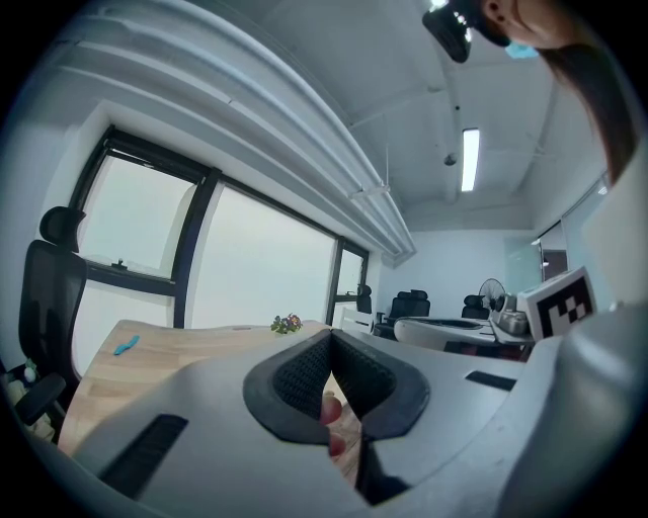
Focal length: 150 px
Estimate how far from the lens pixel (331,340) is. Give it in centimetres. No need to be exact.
10cm
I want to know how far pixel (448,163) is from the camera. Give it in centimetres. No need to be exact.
162cm
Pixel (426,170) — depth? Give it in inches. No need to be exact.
92in
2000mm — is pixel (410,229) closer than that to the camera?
nope
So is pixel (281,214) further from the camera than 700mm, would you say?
yep
